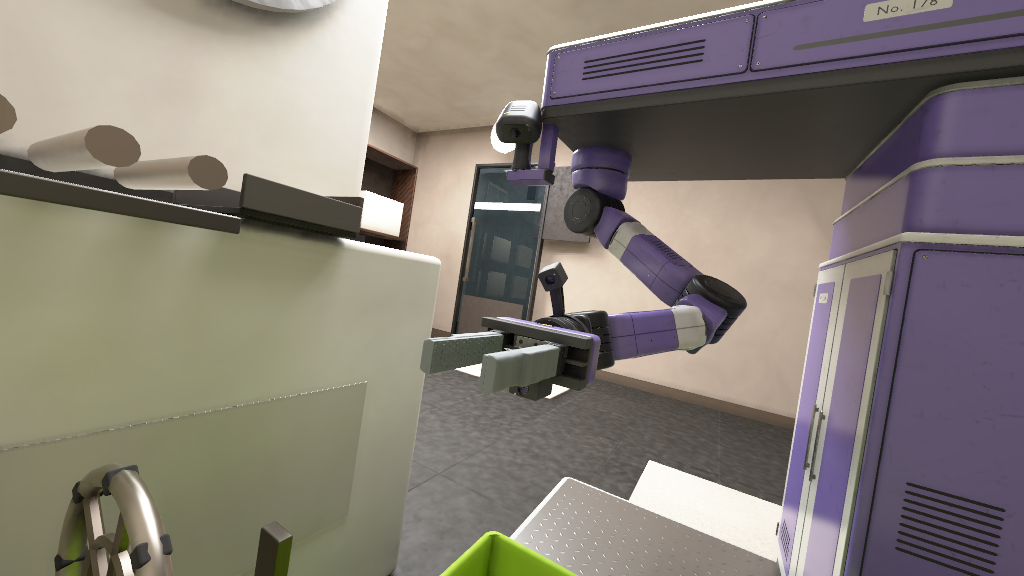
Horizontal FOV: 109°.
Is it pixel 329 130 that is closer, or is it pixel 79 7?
pixel 79 7

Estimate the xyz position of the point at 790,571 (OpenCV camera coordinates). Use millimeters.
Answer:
(583, 594, 777)

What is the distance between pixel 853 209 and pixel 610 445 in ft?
5.540

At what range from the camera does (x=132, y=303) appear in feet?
1.563

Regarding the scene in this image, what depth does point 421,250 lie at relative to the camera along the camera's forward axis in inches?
197.05

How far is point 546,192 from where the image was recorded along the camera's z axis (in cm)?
392.7

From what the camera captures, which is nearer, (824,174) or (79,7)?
(79,7)

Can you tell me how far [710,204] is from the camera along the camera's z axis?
10.915ft

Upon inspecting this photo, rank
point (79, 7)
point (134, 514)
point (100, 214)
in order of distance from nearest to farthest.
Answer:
point (134, 514), point (100, 214), point (79, 7)

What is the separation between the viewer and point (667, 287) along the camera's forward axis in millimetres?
733

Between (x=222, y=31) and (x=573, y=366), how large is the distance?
102.7 centimetres

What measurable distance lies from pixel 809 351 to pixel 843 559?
48.8cm

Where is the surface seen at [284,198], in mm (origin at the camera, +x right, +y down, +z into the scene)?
(-359, -141, 585)

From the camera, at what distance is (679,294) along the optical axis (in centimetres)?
72.1

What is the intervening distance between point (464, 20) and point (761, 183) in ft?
8.971

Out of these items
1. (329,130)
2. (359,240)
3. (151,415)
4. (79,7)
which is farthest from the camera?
(359,240)

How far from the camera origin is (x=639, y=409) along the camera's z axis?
112.41 inches

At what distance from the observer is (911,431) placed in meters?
0.487

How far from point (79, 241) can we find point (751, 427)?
352.0 cm

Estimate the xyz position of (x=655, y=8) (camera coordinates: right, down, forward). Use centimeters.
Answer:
(92.4, -179.9, 238.9)

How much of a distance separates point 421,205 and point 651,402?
3729 millimetres

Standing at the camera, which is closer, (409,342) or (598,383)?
(409,342)

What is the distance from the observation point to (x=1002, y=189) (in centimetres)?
46.3
